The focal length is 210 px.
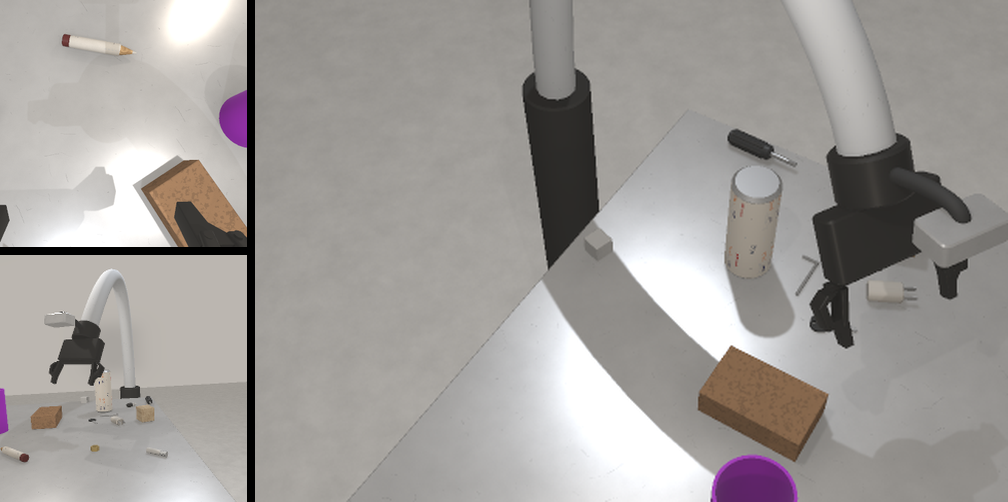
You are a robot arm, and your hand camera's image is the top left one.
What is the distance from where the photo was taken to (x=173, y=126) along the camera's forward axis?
28.5cm

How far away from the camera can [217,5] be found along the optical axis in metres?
0.331

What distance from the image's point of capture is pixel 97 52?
0.288 meters

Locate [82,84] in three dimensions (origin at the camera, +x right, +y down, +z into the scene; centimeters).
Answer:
(-5.5, -5.2, 27.5)

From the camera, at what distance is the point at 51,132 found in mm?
256

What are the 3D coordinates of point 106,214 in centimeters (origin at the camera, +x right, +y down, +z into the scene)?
(-2.1, 10.8, 25.0)

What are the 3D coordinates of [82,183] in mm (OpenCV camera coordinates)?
(-51, 74, 251)

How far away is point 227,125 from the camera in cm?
28.3

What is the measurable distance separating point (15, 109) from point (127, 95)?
14.9 cm

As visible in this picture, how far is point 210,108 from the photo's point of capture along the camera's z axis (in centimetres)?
29.8

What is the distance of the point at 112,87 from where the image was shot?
0.923ft

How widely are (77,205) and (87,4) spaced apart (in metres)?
0.277

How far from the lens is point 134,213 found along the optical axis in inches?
10.06

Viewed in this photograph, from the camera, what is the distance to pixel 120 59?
29.1 cm

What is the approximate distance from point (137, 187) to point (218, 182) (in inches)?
3.90
